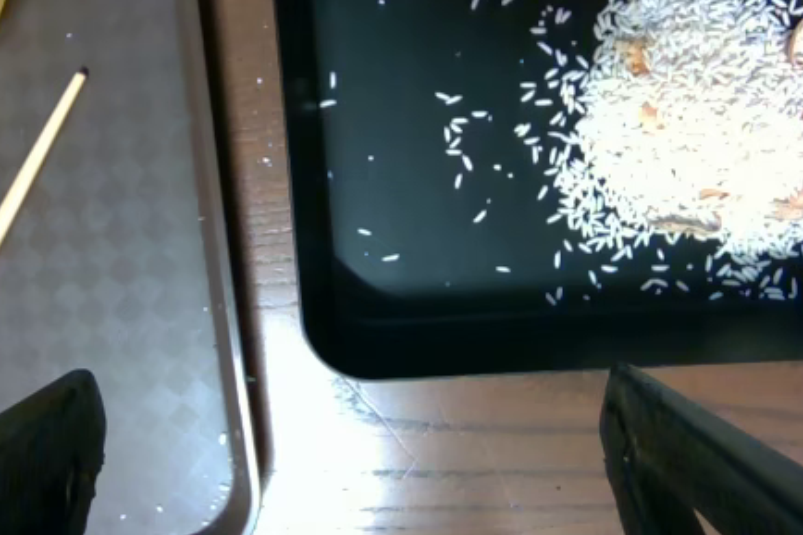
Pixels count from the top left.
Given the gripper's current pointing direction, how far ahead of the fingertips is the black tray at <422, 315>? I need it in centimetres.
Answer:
14.6cm
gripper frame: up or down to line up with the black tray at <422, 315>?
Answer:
down
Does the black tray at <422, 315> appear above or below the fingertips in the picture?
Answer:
above
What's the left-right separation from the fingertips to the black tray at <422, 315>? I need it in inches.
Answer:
right 1.4in
